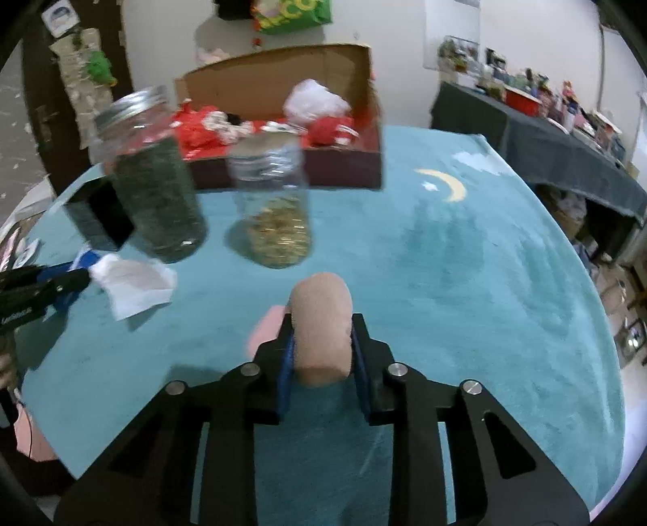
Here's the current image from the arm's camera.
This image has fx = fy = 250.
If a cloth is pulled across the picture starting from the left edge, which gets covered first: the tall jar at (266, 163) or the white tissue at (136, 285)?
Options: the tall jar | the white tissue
the white tissue
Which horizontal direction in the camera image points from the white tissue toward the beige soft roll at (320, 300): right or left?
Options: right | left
right
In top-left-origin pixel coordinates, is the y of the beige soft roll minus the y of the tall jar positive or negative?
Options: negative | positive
positive
